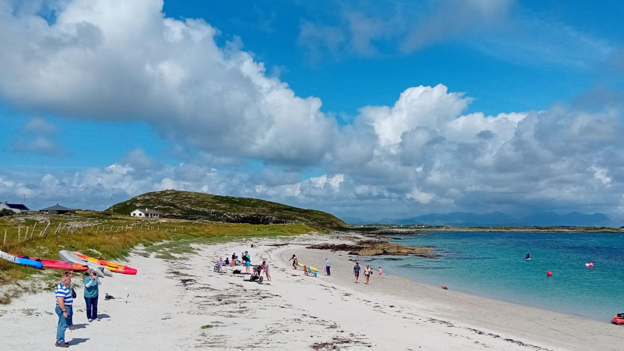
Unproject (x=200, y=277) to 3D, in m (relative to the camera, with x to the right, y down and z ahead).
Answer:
(-8.12, 7.46, 28.66)

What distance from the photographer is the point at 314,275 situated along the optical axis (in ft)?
128

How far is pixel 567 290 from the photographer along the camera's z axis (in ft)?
124

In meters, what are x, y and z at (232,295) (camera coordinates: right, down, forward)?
(-4.66, 7.01, 22.94)

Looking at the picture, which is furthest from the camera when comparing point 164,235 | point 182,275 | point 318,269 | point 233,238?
point 233,238

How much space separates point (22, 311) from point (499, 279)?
146ft

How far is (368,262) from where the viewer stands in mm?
59625

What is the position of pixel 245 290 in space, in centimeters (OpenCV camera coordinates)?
(-421, 735, 2502)

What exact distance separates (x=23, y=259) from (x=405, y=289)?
28.4 metres

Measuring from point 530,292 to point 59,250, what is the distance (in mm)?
38846

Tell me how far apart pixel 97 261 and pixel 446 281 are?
33911 mm

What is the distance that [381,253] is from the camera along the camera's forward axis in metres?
74.2

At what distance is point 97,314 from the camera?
1616cm

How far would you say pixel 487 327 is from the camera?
70.8ft

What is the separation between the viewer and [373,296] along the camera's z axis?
2944cm

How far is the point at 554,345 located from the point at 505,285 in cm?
2372

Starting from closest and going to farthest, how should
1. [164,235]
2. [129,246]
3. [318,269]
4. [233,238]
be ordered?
[129,246], [318,269], [164,235], [233,238]

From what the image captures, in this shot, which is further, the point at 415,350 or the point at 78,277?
the point at 78,277

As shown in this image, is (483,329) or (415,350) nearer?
(415,350)

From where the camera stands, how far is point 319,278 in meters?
38.6

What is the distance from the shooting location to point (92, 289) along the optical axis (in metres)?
15.3

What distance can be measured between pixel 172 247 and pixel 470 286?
32878 mm

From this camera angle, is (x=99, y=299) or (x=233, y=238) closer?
(x=99, y=299)
